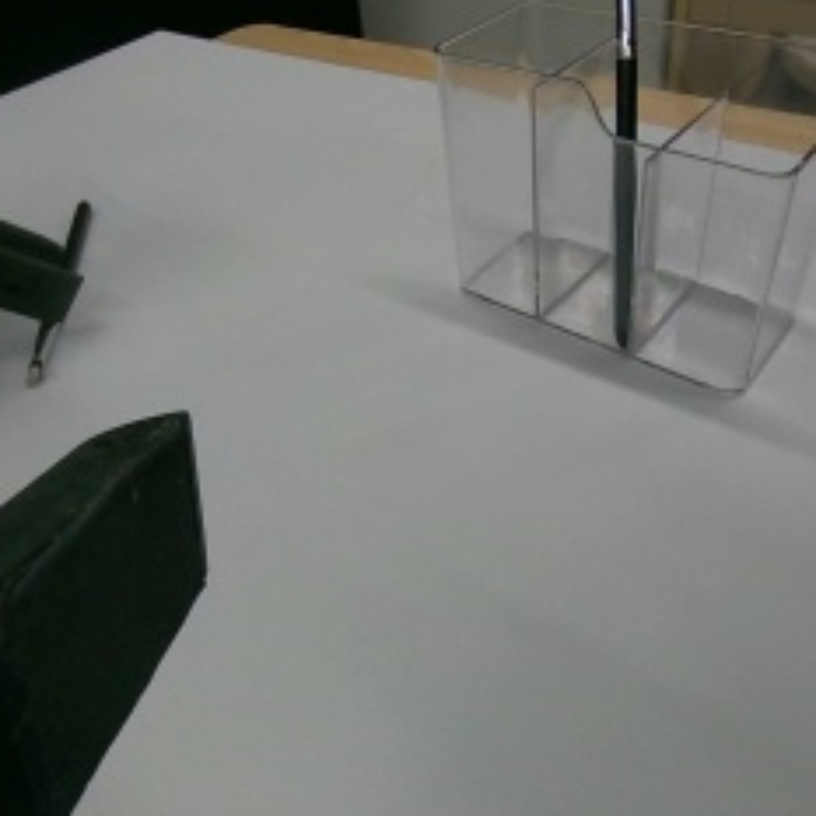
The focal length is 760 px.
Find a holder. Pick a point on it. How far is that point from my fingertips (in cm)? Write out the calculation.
Where the fingertips would meet: pixel (527, 453), depth ≈ 11.2 cm
Holder: pixel (744, 92), depth ≈ 25.7 cm
Forward = object depth − fingertip depth = 25.7 − 11.2 = 14.5 cm
Right of the fingertips ≈ 8.6 cm
Down from the fingertips ≈ -11.2 cm
Distance = √(forward² + right² + down²) = √(14.5² + 8.6² + (-11.2)²) = 20.2 cm
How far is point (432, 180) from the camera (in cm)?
40.2
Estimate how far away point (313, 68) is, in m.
0.538
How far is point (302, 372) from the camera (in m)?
0.295
